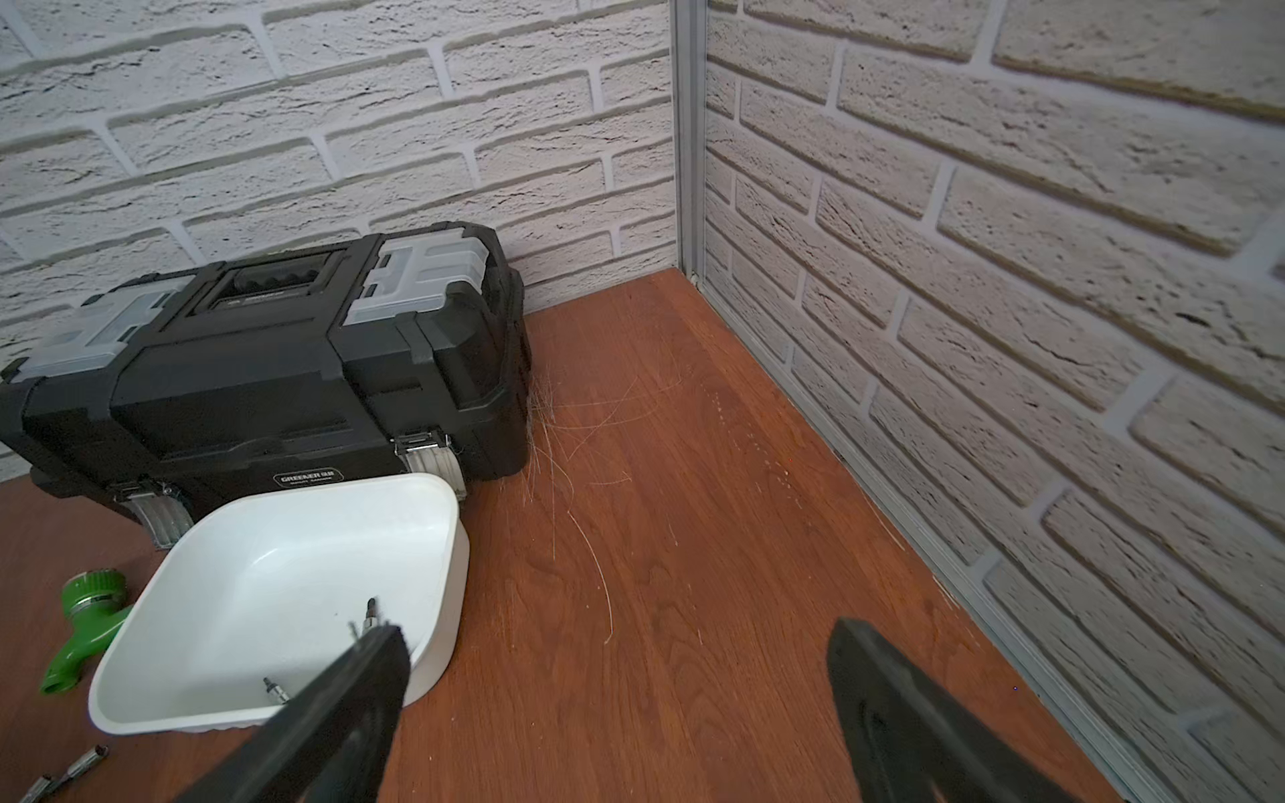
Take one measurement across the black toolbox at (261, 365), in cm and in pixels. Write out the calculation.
Actual size ≈ 22.3 cm
Edge pixels: (244, 259), (282, 488)
Size in pixels = √((282 - 244)² + (488 - 259)²) = 232 px
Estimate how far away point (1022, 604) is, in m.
0.339
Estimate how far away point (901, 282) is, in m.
0.347
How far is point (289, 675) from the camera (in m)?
0.350
